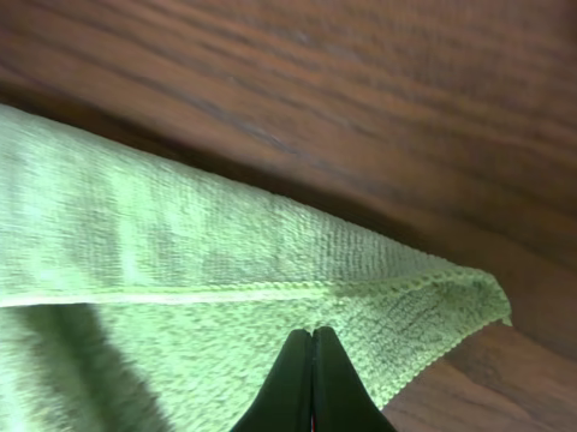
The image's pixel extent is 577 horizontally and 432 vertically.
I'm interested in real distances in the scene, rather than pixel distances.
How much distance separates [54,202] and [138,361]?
6.2 cm

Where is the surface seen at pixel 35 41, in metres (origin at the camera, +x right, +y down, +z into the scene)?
(-0.095, -0.066, 0.149)

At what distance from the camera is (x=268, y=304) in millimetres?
128

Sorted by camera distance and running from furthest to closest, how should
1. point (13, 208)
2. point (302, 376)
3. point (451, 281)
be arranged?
point (13, 208) > point (451, 281) > point (302, 376)

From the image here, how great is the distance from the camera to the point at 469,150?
0.395 ft

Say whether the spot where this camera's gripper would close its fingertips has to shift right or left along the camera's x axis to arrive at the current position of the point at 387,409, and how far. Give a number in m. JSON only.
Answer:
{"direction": "right", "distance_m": 0.029}

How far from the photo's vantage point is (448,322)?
0.388 feet

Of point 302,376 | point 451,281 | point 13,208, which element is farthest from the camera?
point 13,208

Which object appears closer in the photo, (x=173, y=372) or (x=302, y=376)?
(x=302, y=376)

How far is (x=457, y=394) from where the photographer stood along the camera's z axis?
0.124m

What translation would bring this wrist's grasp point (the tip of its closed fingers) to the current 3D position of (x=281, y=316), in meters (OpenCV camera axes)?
(-0.006, -0.002, 0.033)

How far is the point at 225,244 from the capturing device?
0.409 feet

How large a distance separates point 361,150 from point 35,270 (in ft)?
0.381

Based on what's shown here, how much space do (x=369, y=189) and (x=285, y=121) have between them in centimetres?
3.6

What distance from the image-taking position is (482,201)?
0.120 meters

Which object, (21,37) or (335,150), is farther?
(21,37)

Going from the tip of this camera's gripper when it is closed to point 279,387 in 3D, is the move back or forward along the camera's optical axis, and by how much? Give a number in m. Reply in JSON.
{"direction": "back", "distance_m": 0.030}

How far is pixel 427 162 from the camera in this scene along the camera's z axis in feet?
0.403

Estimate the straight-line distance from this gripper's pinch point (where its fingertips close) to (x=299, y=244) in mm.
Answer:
36

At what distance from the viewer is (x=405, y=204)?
12.5 cm

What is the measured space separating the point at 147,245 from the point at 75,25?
88mm

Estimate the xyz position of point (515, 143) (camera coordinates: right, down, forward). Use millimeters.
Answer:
(71, -23, 117)

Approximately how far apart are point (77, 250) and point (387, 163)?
0.348ft

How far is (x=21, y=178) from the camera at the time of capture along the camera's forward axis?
0.445 feet

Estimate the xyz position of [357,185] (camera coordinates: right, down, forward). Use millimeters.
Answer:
(23, -10, 128)

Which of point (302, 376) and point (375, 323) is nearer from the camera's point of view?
point (302, 376)

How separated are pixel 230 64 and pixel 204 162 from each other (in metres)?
0.035
